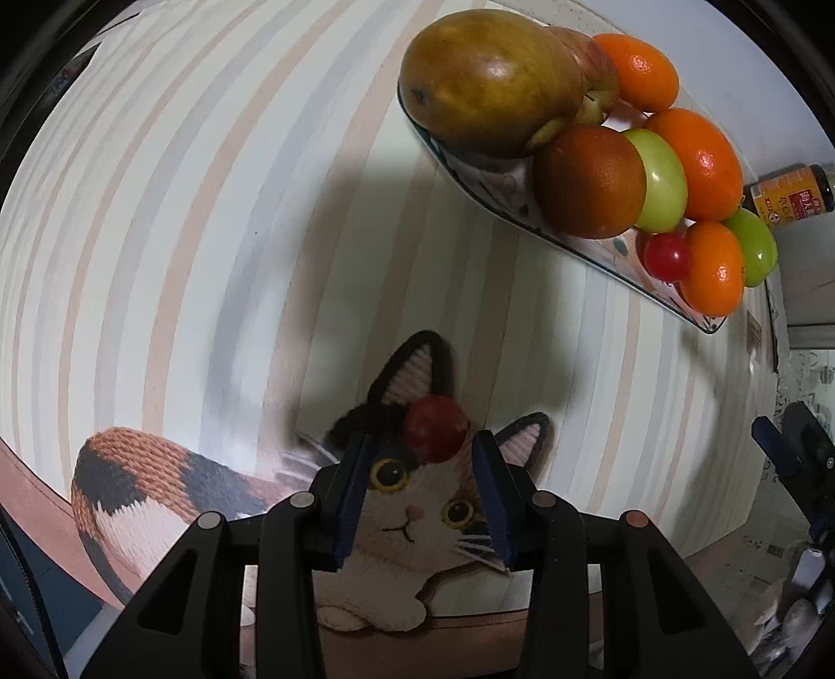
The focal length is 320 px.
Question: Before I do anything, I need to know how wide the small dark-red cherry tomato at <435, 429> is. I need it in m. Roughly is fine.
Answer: 0.03 m

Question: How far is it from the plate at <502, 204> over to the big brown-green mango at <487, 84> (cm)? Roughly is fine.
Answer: 6 cm

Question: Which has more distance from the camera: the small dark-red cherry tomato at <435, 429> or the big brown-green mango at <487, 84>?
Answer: the small dark-red cherry tomato

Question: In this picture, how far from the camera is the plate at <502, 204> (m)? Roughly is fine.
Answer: 0.12 m

